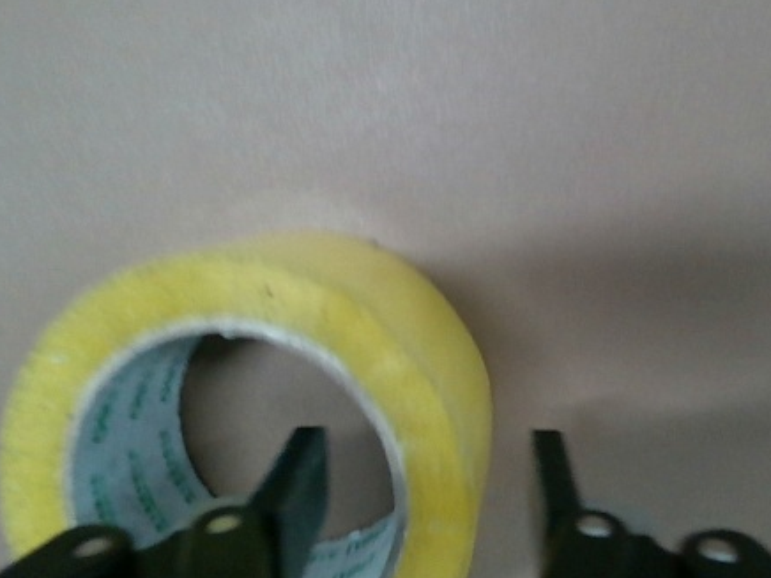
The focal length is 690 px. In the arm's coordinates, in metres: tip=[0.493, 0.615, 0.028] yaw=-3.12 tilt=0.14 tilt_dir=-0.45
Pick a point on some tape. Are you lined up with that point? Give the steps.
Tape: pixel (92, 446)
Spot straight below the gripper: (431, 467)
Error right in the picture ≈ -0.081 m
Error up in the picture ≈ 0.006 m
Picture right, in the arm's axes = (cos(yaw), sin(yaw)) = (cos(-3.12), sin(-3.12)) = (-1.000, -0.022)
Picture up, in the arm's axes = (-sin(yaw), cos(yaw)) = (0.022, -1.000)
Move = error right * picture right + error up * picture up = -0.081 * (-1.000, -0.022) + 0.006 * (0.022, -1.000) = (0.081, -0.004) m
Target = tip + move = (0.493, 0.615) + (0.081, -0.004) = (0.574, 0.611) m
Length of the move = sqrt(0.081^2 + (-0.004)^2) = 0.081 m
Lined up (within 0.02 m)? 0.081 >= 0.02, so no
